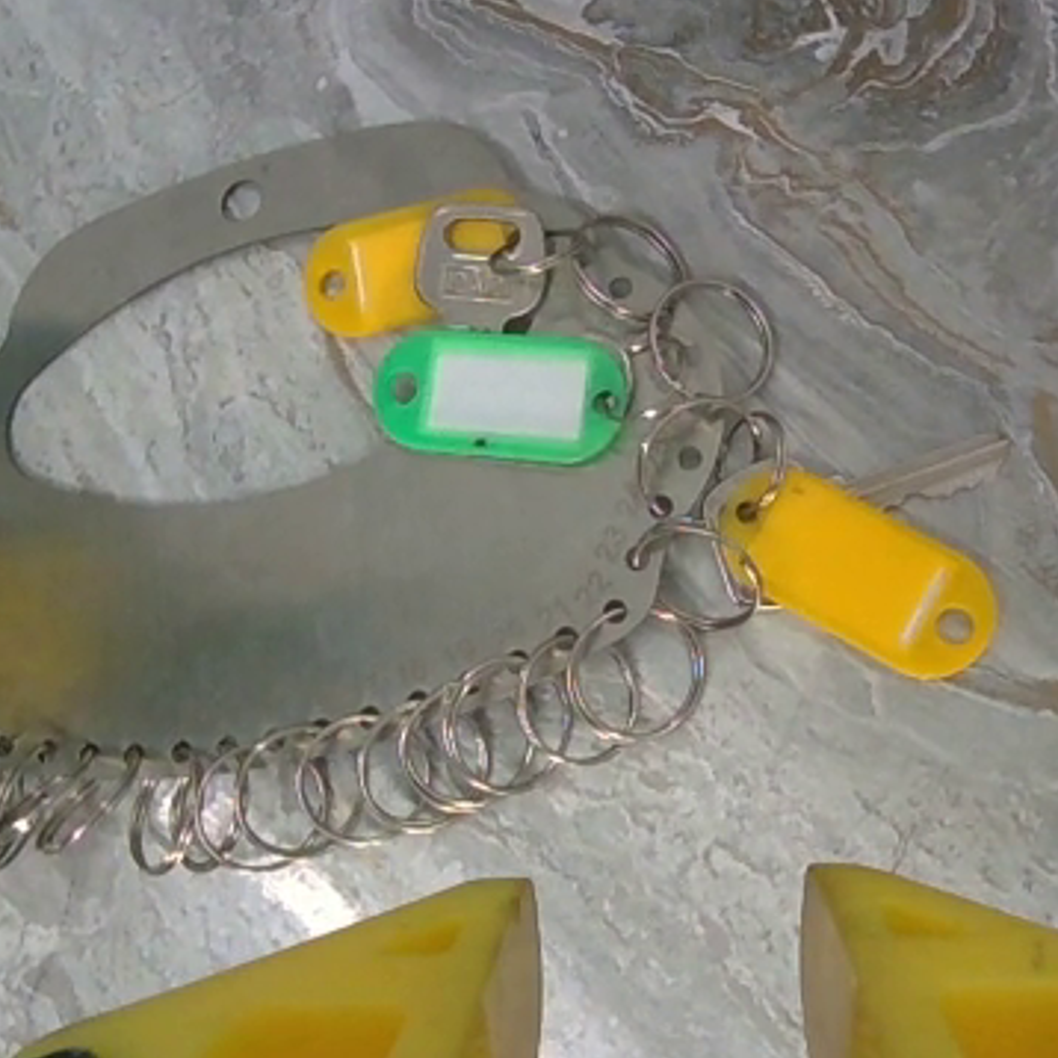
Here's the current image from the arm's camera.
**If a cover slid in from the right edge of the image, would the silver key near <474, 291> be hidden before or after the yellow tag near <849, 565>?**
After

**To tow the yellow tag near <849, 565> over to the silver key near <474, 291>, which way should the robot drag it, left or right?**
Left

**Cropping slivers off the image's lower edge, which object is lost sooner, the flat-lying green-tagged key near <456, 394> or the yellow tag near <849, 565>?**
The yellow tag

